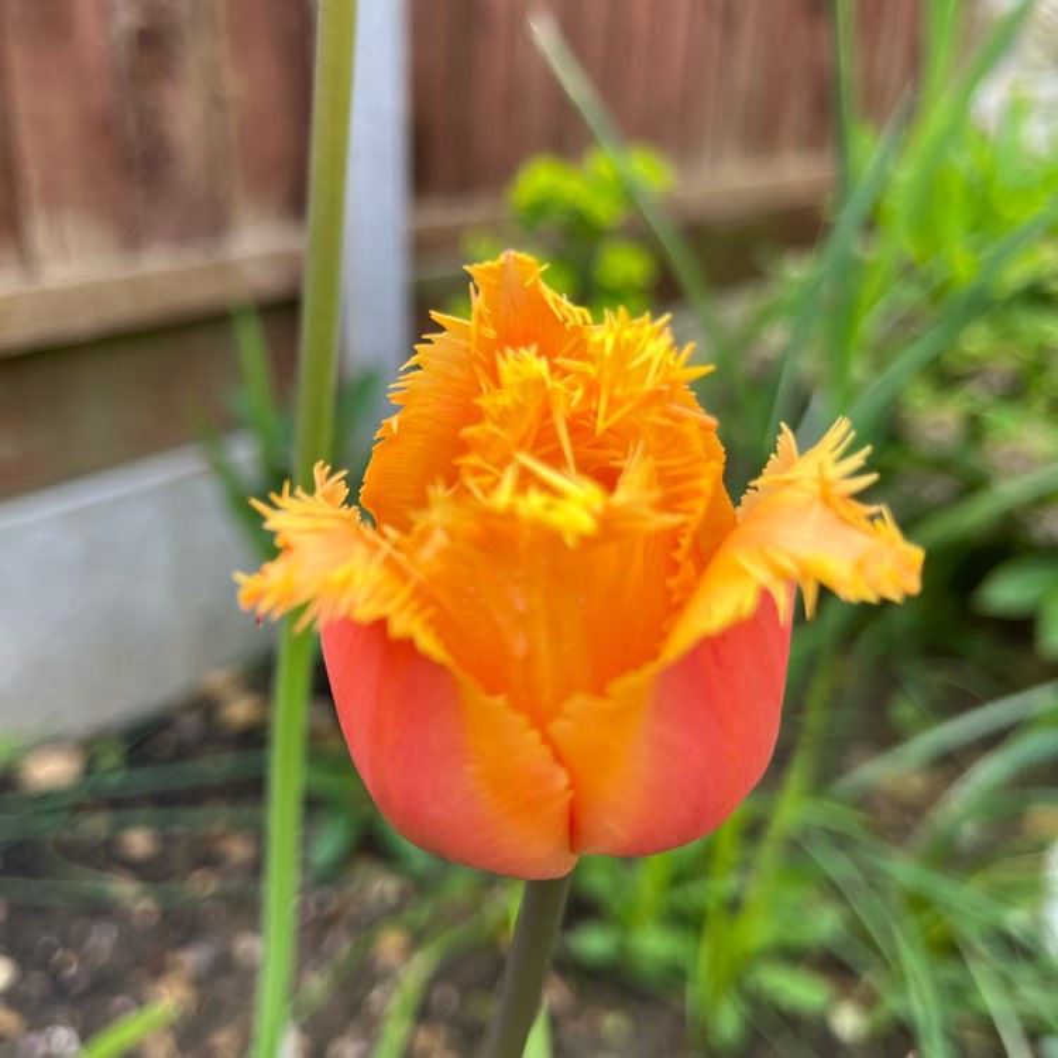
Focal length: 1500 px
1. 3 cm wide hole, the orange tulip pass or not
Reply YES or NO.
NO
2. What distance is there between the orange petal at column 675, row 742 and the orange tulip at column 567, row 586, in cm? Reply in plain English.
Straight line: 1.9 cm.
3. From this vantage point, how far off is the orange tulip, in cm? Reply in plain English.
Roughly 15.1 cm.
